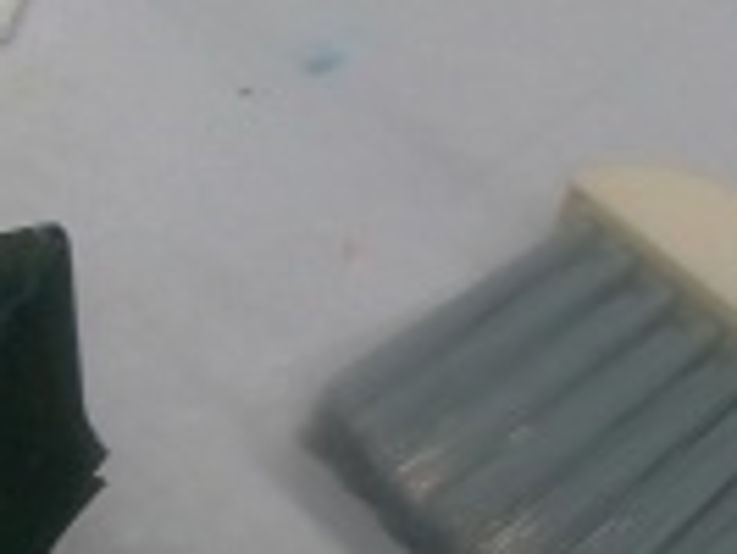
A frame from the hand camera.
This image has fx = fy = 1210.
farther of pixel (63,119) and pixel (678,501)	pixel (63,119)
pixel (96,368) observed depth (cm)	19.4
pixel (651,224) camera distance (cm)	22.6
